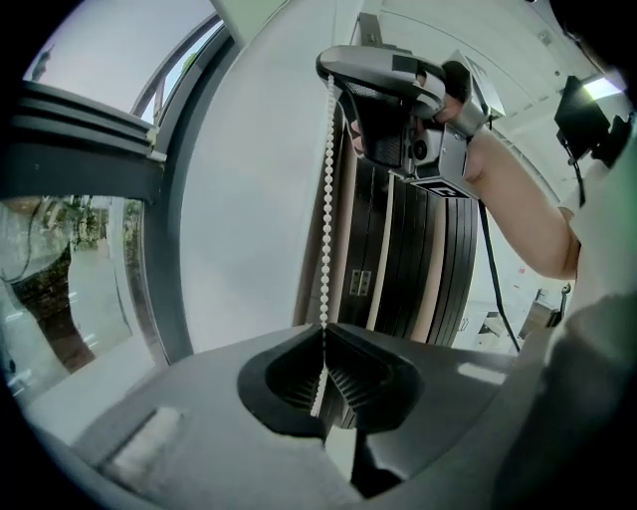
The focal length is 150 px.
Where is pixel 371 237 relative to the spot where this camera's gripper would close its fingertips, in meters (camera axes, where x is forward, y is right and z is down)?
(0.146, 0.084, -0.081)

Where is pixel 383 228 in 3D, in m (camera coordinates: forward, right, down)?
(0.253, 0.114, -0.043)

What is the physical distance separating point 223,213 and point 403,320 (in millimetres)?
523

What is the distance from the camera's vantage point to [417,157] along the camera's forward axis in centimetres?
11.5

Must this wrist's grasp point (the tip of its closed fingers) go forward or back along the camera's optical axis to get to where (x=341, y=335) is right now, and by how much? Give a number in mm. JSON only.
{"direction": "back", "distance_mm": 25}

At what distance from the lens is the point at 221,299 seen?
0.260m

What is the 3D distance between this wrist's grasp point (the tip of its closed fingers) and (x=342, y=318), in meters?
0.194

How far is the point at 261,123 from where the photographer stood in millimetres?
207

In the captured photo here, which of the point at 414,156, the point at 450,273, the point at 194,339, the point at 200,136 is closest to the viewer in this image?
the point at 414,156

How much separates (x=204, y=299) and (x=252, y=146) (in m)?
0.311

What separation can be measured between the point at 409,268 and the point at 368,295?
0.576ft

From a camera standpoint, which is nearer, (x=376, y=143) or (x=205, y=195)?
(x=376, y=143)

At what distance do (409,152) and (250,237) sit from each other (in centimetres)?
25.5

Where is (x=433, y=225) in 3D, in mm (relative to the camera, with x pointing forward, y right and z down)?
(345, 306, -74)

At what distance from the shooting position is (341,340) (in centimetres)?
8.3

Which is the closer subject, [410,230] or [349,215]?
[349,215]

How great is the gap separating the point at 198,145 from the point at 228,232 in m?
0.200

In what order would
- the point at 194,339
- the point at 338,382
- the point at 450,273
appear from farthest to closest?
the point at 450,273
the point at 194,339
the point at 338,382

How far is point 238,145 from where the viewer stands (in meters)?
0.216

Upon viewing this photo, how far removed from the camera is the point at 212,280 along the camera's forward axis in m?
0.255

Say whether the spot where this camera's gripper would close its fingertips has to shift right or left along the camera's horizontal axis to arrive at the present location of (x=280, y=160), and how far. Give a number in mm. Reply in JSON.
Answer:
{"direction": "left", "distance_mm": 73}

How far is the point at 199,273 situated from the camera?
25.4 cm

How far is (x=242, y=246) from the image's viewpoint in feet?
0.802

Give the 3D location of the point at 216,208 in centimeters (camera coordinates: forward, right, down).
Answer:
(23.5, -18.6, -8.0)

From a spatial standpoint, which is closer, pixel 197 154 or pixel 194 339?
pixel 197 154

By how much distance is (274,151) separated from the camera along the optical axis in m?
0.219

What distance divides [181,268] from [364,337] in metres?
0.370
